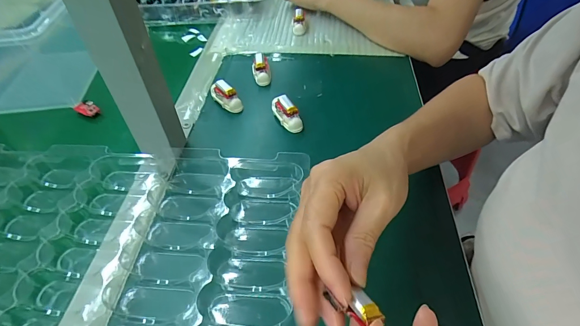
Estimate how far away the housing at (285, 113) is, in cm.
41.4
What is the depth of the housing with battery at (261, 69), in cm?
48.5
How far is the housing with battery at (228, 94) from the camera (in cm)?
44.0
